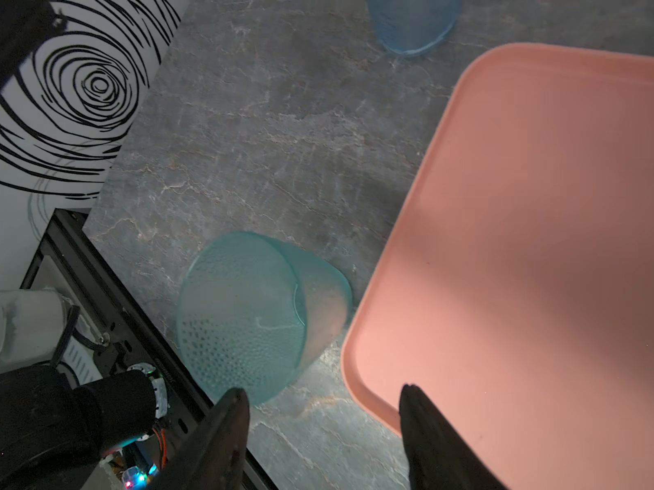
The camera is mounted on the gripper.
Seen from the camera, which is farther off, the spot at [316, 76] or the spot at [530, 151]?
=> spot at [316, 76]
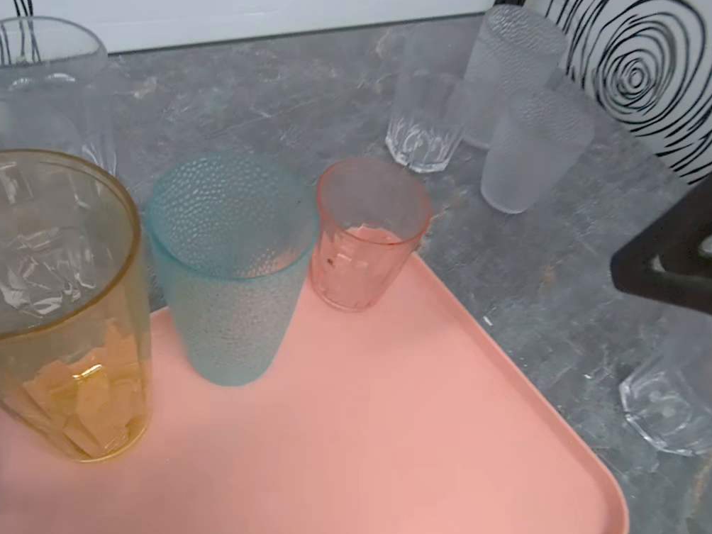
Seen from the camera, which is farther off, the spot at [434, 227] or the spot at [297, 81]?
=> spot at [297, 81]
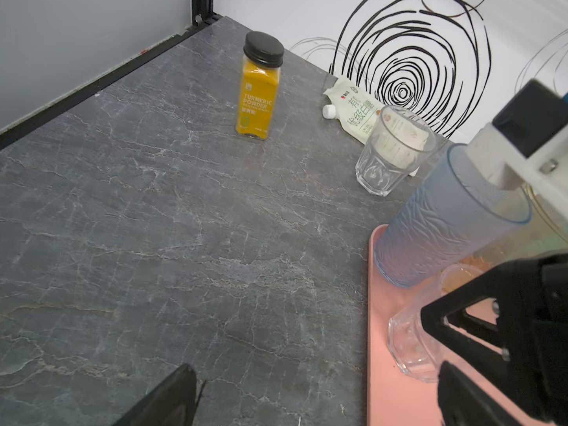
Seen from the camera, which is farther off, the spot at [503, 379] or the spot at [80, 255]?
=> spot at [80, 255]
